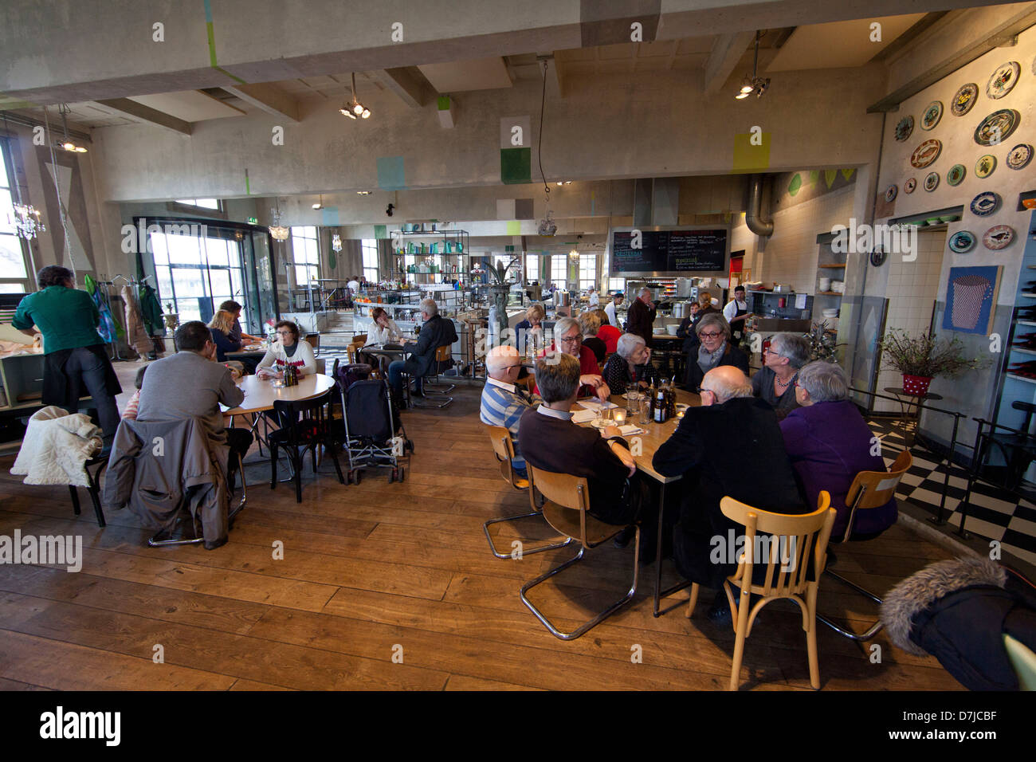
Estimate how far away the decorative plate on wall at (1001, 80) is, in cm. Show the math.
Edges: (1018, 62), (988, 97)
Physical size ≈ 37.1 cm
Size in pixels = √((1018 - 988)² + (97 - 62)²) = 46 px
Focal length ≈ 440 px
Depth = focal length × physical size / size in pixels = 440 × 37.1 / 46 = 354.9 cm
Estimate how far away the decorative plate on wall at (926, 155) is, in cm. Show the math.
Edges: (912, 167), (939, 140)
Physical size ≈ 37.9 cm
Size in pixels = √((939 - 912)² + (167 - 140)²) = 38 px
Depth = focal length × physical size / size in pixels = 440 × 37.9 / 38 = 438.8 cm
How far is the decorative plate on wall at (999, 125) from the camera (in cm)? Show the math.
Edges: (977, 144), (1016, 110)
Physical size ≈ 42.1 cm
Size in pixels = √((1016 - 977)² + (144 - 110)²) = 52 px
Depth = focal length × physical size / size in pixels = 440 × 42.1 / 52 = 356.2 cm
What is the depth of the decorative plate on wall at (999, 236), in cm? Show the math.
Edges: (982, 237), (1015, 237)
Physical size ≈ 27.7 cm
Size in pixels = 1015 - 982 = 33 px
Depth = focal length × physical size / size in pixels = 440 × 27.7 / 33 = 369.3 cm
